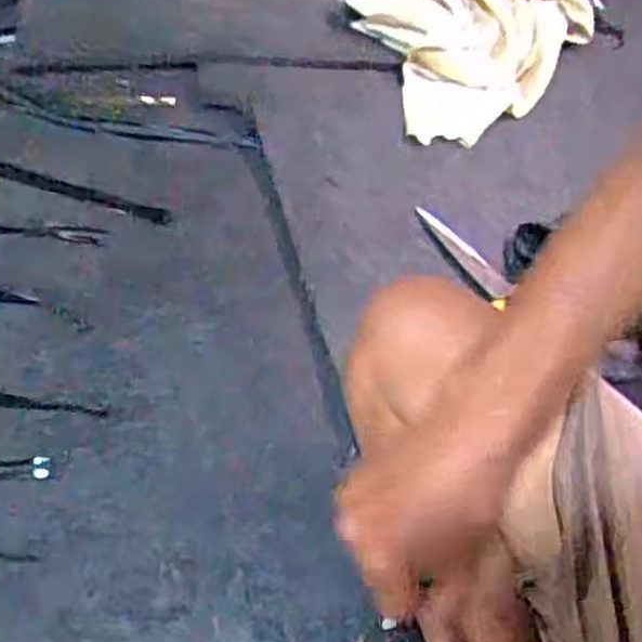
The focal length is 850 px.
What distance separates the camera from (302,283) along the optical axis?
0.81 meters

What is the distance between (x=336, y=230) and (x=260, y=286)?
9.2cm

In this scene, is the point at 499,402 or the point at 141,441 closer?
the point at 499,402

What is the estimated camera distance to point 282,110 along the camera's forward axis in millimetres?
889

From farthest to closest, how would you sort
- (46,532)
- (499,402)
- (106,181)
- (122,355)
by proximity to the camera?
1. (106,181)
2. (122,355)
3. (46,532)
4. (499,402)

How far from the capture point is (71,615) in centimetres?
65.6

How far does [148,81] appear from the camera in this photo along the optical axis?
91.0 centimetres

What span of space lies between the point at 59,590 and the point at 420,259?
43.7cm

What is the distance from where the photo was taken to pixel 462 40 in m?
0.94

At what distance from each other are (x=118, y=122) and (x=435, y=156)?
1.080 feet

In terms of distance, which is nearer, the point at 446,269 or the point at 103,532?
the point at 103,532

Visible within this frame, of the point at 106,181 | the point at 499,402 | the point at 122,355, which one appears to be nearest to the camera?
the point at 499,402

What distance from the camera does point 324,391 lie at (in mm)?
777

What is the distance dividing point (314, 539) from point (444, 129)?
0.46m

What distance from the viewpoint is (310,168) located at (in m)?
0.86

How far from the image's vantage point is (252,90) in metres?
0.89

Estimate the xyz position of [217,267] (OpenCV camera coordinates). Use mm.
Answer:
(-97, -48, 805)

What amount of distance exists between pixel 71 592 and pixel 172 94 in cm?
51.2

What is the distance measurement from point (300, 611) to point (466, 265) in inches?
14.12

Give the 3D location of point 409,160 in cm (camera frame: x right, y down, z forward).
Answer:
(9.1, -16.2, 89.4)

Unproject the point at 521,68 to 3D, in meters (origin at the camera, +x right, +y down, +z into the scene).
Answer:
(0.213, -0.266, 0.934)

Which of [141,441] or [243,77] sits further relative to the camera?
[243,77]

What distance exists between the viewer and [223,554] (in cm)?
70.4
